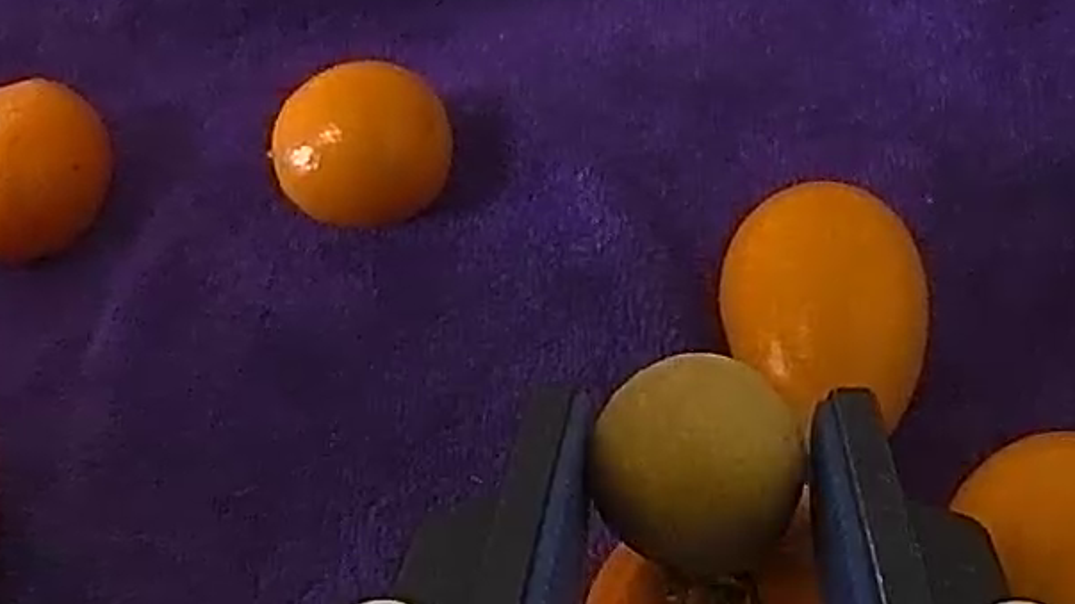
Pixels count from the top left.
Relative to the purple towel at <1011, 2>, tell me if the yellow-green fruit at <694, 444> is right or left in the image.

Left

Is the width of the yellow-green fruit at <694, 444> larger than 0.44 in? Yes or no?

Yes

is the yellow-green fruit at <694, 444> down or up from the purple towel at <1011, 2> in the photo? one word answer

Down

